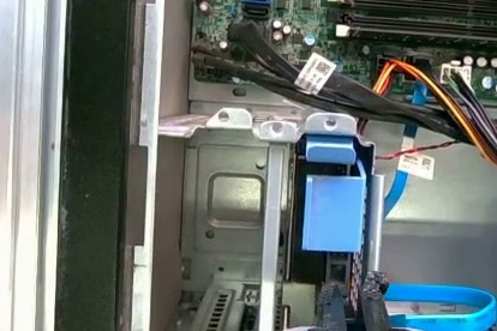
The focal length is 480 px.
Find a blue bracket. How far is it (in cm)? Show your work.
Location: (334, 205)
Edge pixels: (333, 250), (336, 135)
Size in the image = sqrt((336 - 333)**2 + (250 - 135)**2) = 115 px
Actual size ~ 4.0 cm
Distance = focal length * actual size / size in the image = 480 * 4.0 / 115 = 16.7 cm
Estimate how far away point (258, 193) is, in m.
0.32
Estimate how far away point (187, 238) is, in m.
0.31
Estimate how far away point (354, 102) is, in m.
0.24
